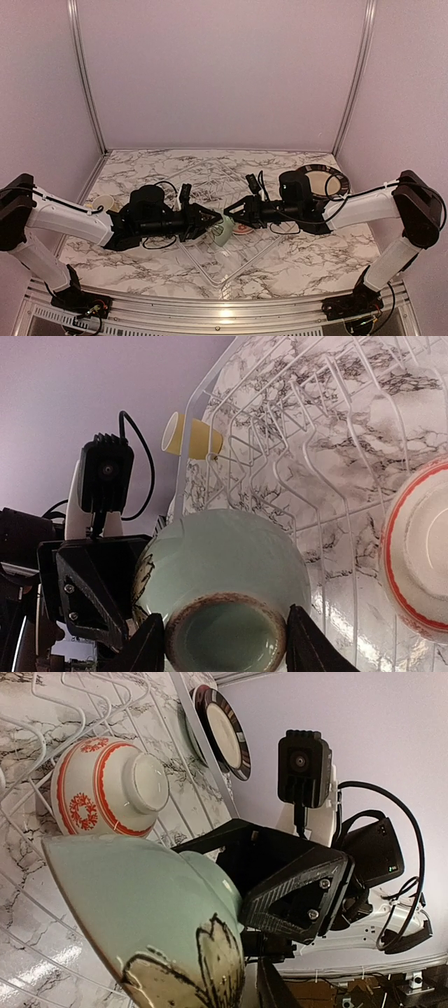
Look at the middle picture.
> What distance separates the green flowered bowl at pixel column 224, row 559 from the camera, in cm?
10.7
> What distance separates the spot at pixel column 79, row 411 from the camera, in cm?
54.7
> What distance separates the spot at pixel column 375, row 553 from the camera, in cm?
16.5
